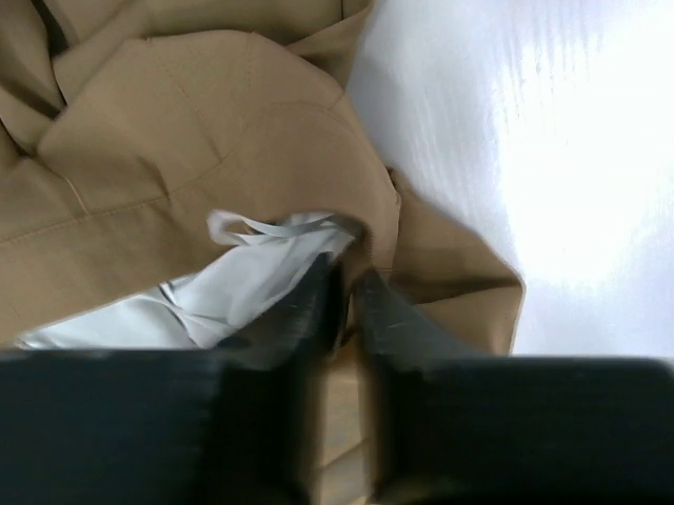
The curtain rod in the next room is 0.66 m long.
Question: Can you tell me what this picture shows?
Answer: A crumpled brown piece of fabric with visible stitching and some white material showing lies on a pale surface, with dark, blurry gripper fingers at the bottom.

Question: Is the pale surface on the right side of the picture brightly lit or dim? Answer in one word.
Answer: Bright

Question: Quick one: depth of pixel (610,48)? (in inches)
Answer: 7.6 inches

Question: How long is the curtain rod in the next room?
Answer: The curtain rod in the next room is 0.66 m long.

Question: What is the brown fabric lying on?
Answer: The brown fabric is lying on a pale, smooth surface.

